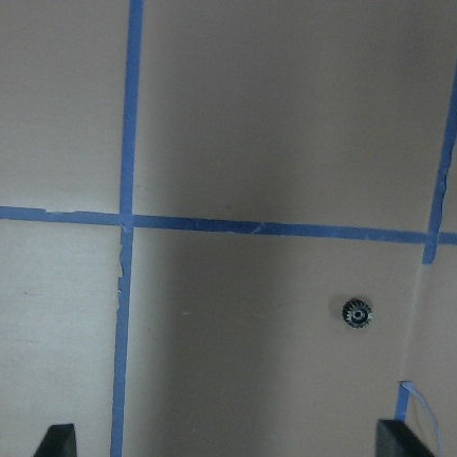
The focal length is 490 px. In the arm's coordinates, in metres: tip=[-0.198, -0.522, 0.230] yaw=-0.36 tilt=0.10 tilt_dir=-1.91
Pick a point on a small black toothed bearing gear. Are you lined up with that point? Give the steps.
Small black toothed bearing gear: at (357, 312)
Going straight down, the gripper lands at: (199, 267)
Offset right in the picture ~ 0.129 m
Offset up in the picture ~ -0.039 m
Picture right, in the arm's axes = (cos(yaw), sin(yaw)) = (cos(-0.36), sin(-0.36)) = (0.936, -0.352)
Picture up, in the arm's axes = (-sin(yaw), cos(yaw)) = (0.352, 0.936)
Move = offset right * picture right + offset up * picture up = 0.129 * (0.936, -0.352) + (-0.039) * (0.352, 0.936) = (0.107, -0.082) m
Target = tip + move = (-0.198, -0.522) + (0.107, -0.082) = (-0.091, -0.604) m
Length of the move = sqrt(0.107**2 + (-0.082)**2) = 0.135 m
Lined up (within 0.02 m)? 0.135 >= 0.02, so no
